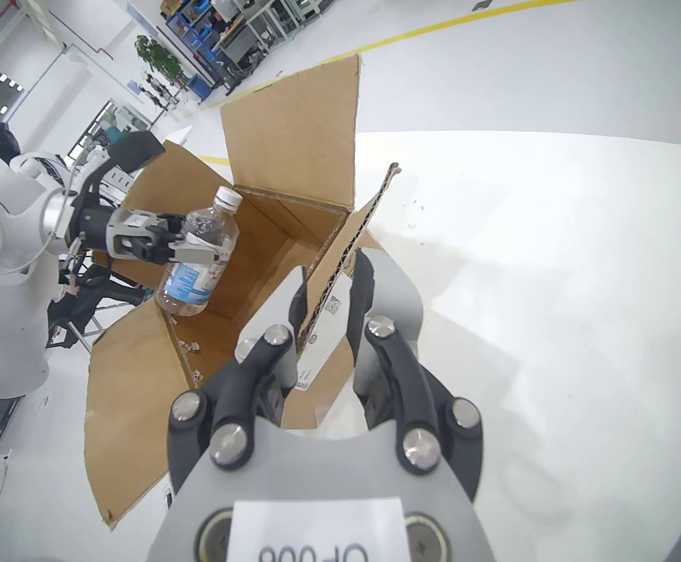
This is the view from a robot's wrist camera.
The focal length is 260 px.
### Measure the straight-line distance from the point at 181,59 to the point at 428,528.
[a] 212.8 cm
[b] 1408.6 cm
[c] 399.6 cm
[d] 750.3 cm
[d]

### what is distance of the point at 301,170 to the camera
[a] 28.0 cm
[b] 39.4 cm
[a]

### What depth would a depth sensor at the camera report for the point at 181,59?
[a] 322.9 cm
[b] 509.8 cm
[b]

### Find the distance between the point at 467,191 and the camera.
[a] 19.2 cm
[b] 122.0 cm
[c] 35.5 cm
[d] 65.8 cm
[c]

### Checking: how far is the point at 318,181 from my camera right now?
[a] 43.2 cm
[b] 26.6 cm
[b]

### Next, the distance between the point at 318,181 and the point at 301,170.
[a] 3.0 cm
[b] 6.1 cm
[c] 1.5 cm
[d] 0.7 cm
[a]

